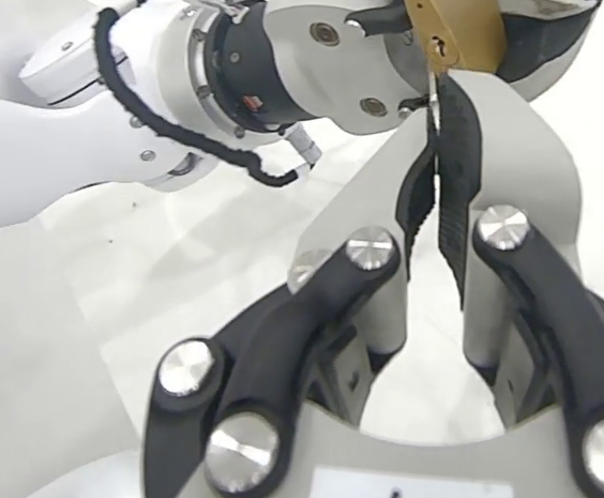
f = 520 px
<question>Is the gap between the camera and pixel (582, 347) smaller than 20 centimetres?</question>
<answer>yep</answer>
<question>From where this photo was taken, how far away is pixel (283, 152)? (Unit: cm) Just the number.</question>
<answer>40.4</answer>
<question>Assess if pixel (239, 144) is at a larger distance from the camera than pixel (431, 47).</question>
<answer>yep</answer>
